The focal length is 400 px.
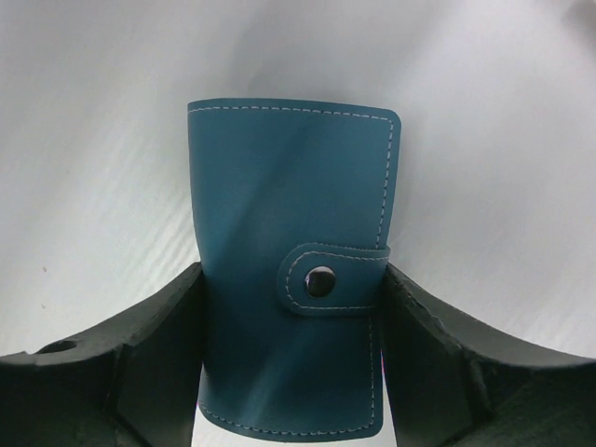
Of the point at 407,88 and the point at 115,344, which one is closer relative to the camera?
the point at 115,344

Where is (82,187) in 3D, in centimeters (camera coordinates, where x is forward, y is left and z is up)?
(16.8, 9.0, 1.5)

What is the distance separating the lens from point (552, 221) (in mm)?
154

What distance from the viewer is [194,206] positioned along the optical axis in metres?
0.131

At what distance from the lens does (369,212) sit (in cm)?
12.1

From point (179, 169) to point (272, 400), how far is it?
0.315 feet

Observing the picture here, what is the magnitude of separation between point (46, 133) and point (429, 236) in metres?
0.163

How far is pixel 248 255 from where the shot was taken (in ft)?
0.386

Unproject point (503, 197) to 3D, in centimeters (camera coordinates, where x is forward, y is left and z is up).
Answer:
(15.5, -7.9, 1.0)

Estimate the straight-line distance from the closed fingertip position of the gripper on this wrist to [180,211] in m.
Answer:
0.054

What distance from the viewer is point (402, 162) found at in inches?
6.18

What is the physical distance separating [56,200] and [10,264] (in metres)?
0.036

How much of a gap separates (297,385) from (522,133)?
12.4 cm

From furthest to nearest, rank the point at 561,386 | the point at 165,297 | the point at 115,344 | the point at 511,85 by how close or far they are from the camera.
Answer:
the point at 511,85 → the point at 165,297 → the point at 115,344 → the point at 561,386

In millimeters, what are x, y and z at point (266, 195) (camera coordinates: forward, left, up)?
(116, 9, 8)

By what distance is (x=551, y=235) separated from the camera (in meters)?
0.155

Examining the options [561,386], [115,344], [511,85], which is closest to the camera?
[561,386]

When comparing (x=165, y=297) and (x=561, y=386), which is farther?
(x=165, y=297)

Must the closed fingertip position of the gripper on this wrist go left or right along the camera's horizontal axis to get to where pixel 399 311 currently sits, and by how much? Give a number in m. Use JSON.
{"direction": "right", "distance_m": 0.030}

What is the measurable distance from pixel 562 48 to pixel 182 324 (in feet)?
0.540

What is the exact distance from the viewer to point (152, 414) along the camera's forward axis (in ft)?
0.277

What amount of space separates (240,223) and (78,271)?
96 mm

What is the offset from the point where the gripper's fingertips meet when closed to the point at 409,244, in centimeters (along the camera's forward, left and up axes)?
(1.0, -4.6, 0.9)

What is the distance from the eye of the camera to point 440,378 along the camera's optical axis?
79mm

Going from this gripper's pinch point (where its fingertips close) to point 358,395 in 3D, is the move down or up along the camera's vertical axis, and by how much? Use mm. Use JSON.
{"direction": "down", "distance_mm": 35}

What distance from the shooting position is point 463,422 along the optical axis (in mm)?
69
